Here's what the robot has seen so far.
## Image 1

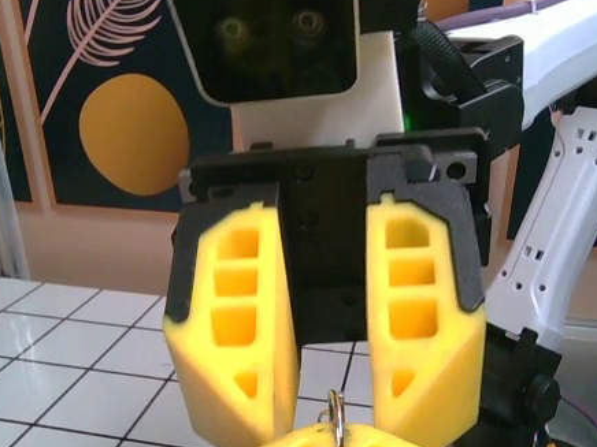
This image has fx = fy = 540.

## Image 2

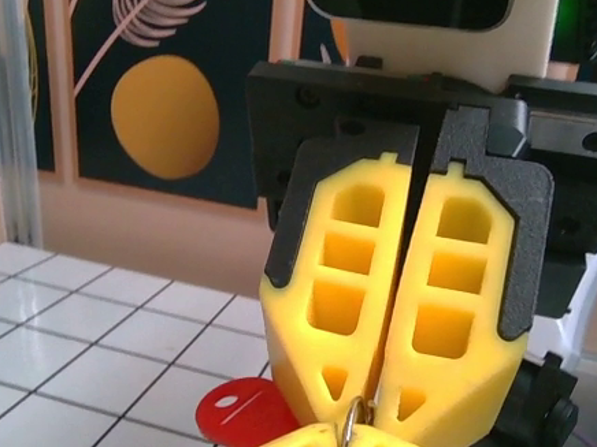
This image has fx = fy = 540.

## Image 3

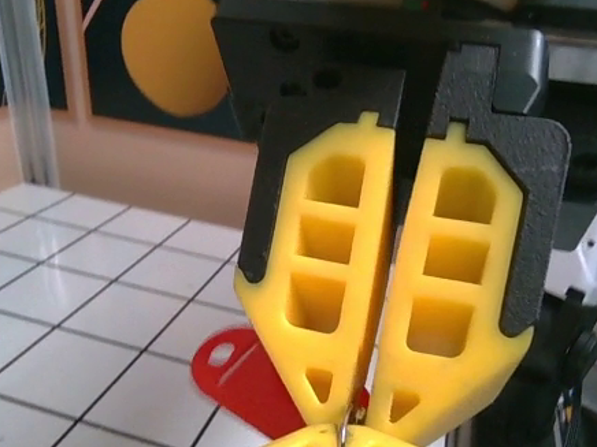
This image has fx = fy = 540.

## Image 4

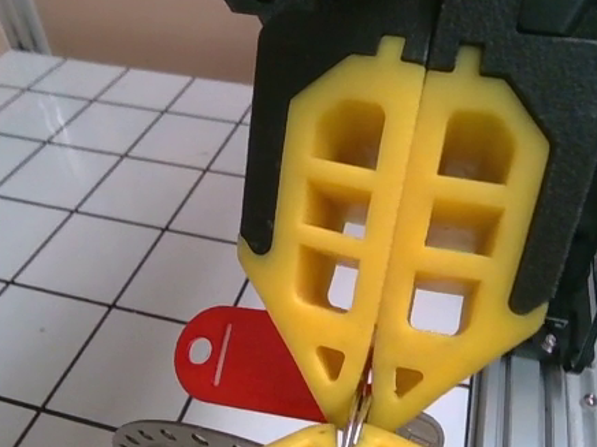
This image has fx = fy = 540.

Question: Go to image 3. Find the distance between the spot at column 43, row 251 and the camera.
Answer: About 69.8 centimeters

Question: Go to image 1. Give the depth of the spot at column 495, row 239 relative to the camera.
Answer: About 73.8 centimeters

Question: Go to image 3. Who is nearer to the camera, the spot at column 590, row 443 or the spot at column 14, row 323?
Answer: The spot at column 590, row 443

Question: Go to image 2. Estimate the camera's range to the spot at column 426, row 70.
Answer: About 14.3 centimeters

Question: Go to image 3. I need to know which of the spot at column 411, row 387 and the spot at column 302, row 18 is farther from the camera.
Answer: The spot at column 302, row 18

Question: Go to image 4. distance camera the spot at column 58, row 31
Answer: About 86.9 centimeters

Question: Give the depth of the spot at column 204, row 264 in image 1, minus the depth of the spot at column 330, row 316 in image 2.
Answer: 2.0 centimeters

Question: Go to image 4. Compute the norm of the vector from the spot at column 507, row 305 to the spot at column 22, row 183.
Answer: About 60.3 centimeters

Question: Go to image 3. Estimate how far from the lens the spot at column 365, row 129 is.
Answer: About 10.6 centimeters

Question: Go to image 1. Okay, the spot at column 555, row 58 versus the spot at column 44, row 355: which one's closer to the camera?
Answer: The spot at column 555, row 58

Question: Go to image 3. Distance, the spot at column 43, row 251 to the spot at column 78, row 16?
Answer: About 36.3 centimeters

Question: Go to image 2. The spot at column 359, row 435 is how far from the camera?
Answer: About 8.3 centimeters

